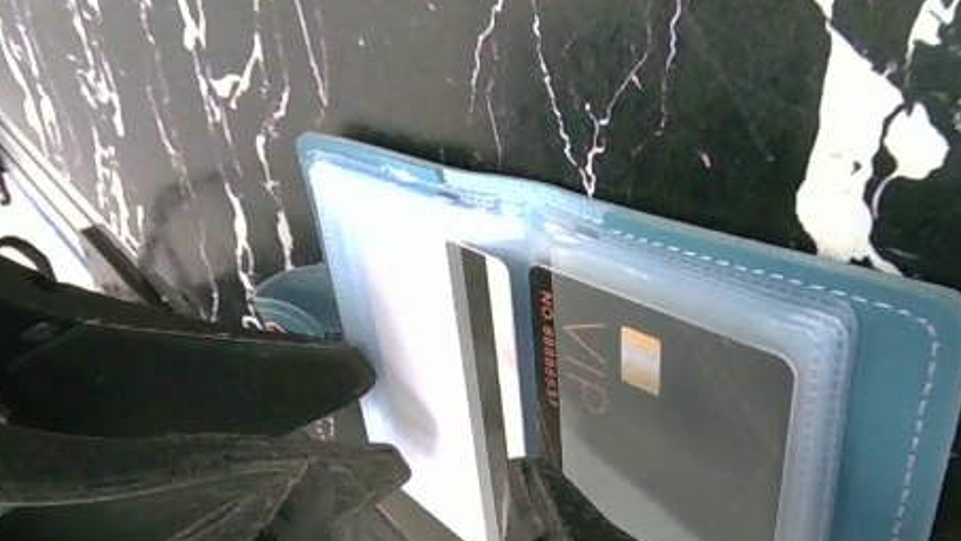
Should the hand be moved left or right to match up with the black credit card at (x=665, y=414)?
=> right
